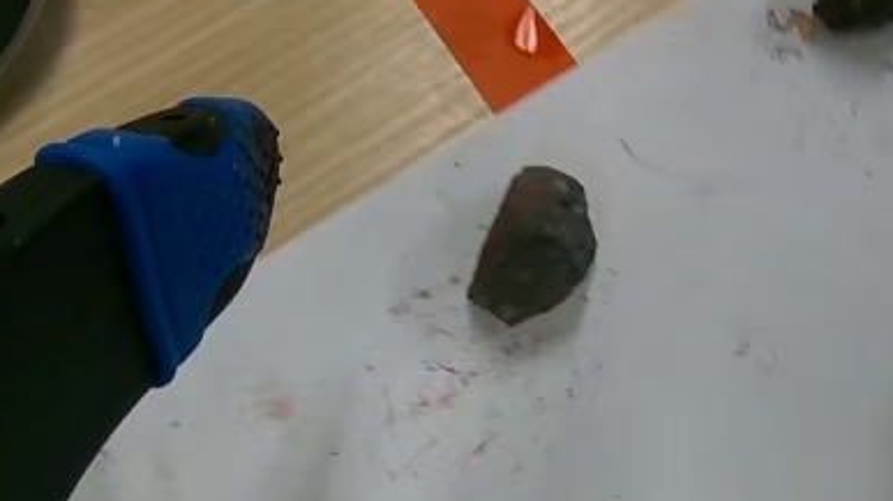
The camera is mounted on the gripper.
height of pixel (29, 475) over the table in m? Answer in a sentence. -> It's 0.084 meters up.
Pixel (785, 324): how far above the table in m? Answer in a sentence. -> It's 0.000 meters up.
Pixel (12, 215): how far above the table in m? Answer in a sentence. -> It's 0.092 meters up.
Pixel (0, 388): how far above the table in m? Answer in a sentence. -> It's 0.091 meters up.
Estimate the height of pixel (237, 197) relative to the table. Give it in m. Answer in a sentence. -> It's 0.069 meters up.
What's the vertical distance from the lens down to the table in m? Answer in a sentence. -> The camera is at 0.167 meters.
